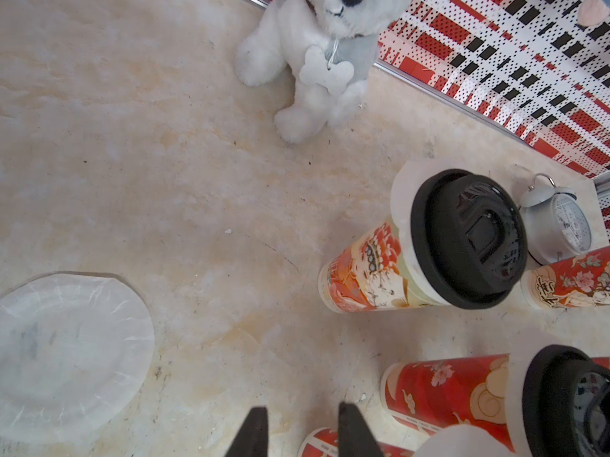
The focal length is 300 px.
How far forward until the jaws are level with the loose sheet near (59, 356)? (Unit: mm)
About 112 millimetres
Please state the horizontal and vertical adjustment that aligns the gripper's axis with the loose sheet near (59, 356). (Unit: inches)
7.4 inches left; 3.4 inches down
